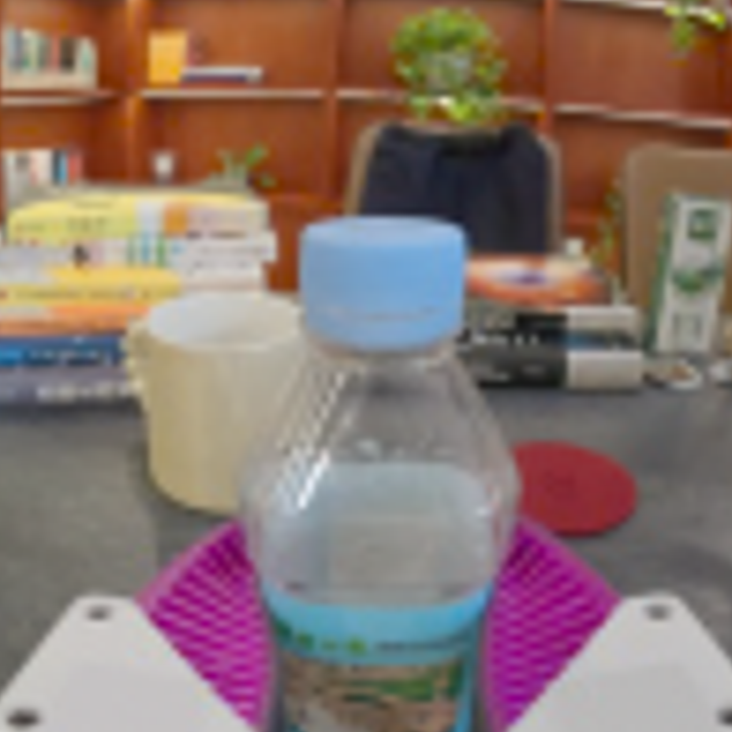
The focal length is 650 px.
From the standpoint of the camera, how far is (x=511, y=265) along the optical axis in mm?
561

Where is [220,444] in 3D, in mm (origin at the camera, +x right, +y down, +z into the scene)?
(-67, 38, 297)

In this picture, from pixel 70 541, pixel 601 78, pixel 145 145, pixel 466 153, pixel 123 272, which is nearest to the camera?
pixel 70 541

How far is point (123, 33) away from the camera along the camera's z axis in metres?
2.291

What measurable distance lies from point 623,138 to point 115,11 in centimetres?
215.9

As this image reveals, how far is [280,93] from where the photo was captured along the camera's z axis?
230.1cm

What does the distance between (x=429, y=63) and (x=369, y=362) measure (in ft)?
7.536

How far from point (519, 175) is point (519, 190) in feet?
0.082

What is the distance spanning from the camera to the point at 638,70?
2.210 m

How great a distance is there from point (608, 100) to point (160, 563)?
2.509m

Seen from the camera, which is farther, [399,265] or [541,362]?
[541,362]

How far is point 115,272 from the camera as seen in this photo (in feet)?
1.419

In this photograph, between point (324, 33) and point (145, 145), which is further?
point (145, 145)

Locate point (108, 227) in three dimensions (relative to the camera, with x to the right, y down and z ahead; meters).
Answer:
(-0.190, -0.095, 0.445)

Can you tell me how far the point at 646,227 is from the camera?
107.3 cm

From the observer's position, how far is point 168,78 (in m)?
2.313

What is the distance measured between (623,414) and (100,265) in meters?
0.379

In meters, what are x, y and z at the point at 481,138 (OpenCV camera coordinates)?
(0.200, -0.384, 1.056)

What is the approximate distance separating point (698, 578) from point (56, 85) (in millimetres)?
2402

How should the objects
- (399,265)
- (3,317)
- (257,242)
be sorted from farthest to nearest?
1. (257,242)
2. (3,317)
3. (399,265)

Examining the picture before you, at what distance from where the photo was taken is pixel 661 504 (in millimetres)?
322

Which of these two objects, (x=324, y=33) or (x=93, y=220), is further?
(x=324, y=33)

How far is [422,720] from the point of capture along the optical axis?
0.377 ft
